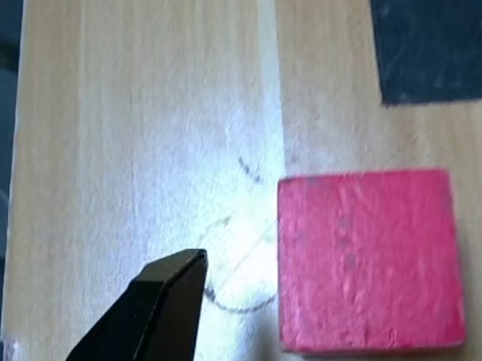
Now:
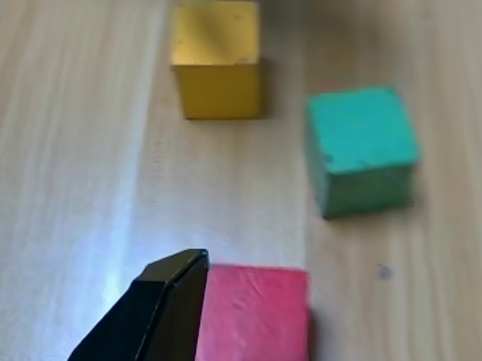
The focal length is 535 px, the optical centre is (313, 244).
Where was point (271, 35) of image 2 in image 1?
out of view
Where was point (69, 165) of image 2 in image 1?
out of view
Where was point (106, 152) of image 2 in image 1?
out of view
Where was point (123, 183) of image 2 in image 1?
out of view
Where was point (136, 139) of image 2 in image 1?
out of view
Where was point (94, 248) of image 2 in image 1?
out of view
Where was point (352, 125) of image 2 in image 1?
out of view
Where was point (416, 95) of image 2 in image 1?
out of view
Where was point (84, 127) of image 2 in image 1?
out of view
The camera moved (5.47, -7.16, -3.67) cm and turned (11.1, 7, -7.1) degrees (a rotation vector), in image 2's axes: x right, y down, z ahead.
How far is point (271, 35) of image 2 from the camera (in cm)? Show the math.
Match in image 1: out of view, so can't triangulate
Depth by eye ~ 29.8 cm
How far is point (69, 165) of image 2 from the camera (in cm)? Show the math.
Match in image 1: out of view, so can't triangulate
Depth by eye ~ 25.4 cm
